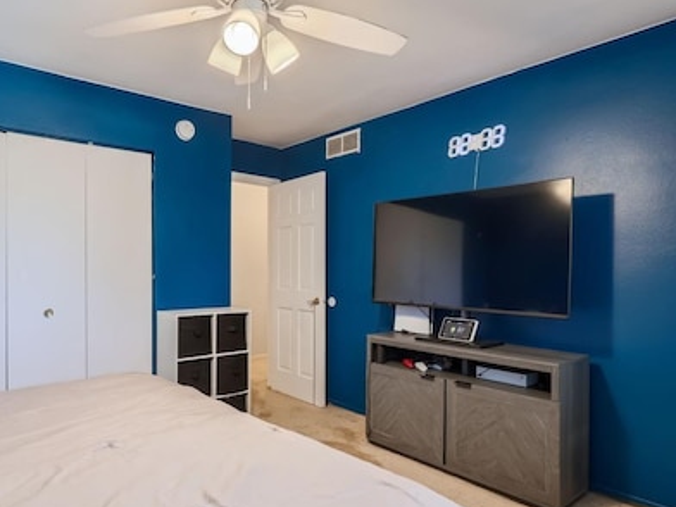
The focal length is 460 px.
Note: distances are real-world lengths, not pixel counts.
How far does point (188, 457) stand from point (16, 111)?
2.55m

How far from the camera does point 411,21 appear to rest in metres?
2.44

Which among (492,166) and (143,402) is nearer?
(143,402)

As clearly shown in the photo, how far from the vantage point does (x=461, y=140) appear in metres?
3.42

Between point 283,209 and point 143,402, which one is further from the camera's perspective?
point 283,209

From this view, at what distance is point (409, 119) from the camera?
12.2 feet

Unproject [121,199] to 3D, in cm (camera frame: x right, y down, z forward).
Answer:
(-152, -38, 303)

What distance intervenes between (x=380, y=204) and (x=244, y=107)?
1.29 metres

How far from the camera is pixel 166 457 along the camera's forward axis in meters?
1.16

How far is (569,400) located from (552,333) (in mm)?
492

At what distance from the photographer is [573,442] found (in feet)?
8.47

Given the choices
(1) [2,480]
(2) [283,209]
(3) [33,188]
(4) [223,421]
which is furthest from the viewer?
(2) [283,209]

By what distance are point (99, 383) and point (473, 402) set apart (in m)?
2.02

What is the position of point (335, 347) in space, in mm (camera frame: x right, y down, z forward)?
(-53, 862, 4190)

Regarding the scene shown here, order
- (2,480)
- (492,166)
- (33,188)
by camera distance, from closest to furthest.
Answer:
(2,480) < (33,188) < (492,166)

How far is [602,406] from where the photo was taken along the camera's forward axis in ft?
9.13

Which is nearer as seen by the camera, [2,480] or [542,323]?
[2,480]

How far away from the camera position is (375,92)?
3.38 m

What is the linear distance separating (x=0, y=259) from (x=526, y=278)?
121 inches

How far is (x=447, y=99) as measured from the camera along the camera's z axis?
350 centimetres

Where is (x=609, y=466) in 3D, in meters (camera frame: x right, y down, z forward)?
(1.45, 1.17, 2.74)

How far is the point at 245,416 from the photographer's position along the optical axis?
5.05ft

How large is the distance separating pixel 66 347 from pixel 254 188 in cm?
409
